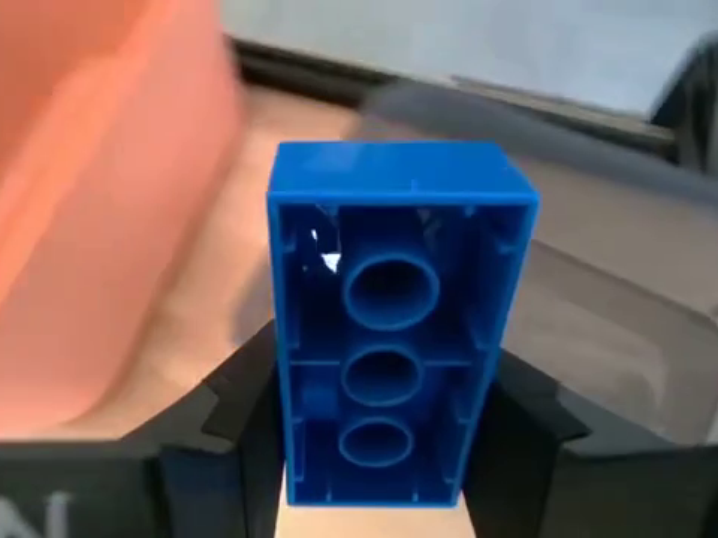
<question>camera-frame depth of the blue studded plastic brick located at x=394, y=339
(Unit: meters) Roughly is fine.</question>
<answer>0.08</answer>
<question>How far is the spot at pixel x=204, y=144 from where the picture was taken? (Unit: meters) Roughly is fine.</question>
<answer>0.25</answer>
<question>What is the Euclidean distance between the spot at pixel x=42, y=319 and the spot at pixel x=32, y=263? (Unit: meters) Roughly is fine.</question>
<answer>0.03</answer>
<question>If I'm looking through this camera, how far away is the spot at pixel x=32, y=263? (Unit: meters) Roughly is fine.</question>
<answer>0.16</answer>
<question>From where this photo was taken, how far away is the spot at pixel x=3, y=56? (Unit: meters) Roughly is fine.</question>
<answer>0.28</answer>
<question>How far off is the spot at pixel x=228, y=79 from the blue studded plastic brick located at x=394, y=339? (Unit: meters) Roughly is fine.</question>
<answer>0.21</answer>
